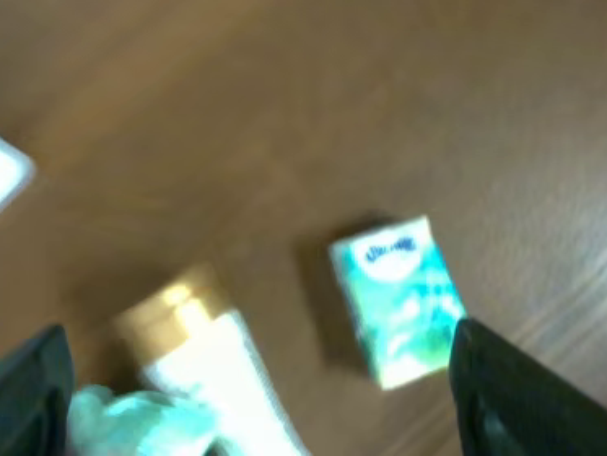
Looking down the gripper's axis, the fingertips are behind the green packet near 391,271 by 14.6 cm.
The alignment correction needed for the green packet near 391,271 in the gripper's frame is 6.5 cm right and 9.5 cm down.
